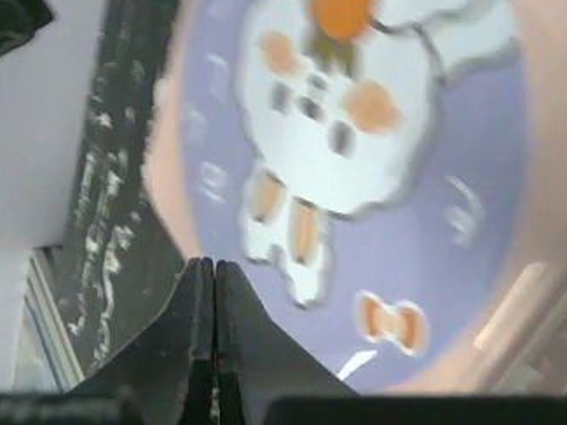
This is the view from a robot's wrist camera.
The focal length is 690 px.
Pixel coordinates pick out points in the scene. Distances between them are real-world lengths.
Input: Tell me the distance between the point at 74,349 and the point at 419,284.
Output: Roughly 503mm.
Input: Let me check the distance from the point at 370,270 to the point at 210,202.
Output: About 90mm apart.
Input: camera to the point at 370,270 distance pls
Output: Around 192mm.
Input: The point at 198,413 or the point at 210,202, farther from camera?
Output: My answer is the point at 210,202.
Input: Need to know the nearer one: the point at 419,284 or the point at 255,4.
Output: The nearer one is the point at 419,284.
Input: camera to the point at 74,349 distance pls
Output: It's roughly 615mm from the lens.
